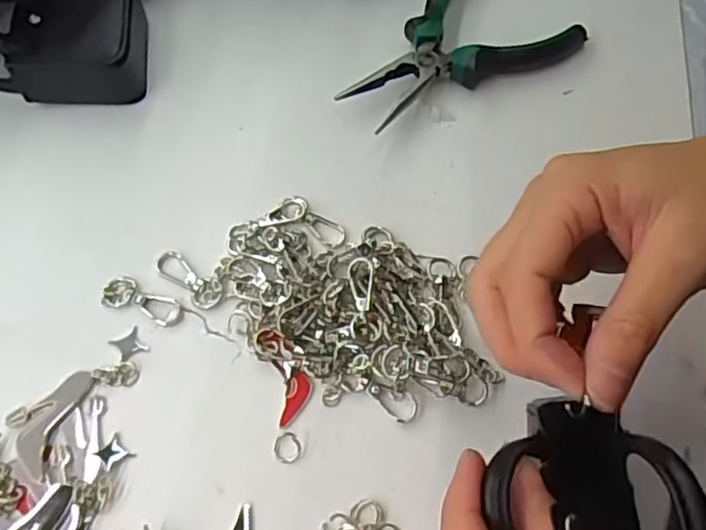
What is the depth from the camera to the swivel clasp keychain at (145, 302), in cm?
31.0
